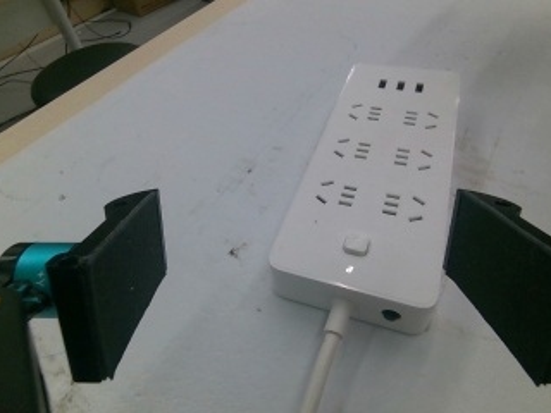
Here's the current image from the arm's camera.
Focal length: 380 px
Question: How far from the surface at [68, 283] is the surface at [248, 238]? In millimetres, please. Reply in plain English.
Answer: The Euclidean distance from the surface at [248, 238] to the surface at [68, 283] measures 180 mm.

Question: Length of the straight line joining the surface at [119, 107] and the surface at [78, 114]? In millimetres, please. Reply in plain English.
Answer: The real-world distance between the surface at [119, 107] and the surface at [78, 114] is approximately 42 mm.

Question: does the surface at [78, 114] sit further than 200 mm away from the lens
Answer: yes

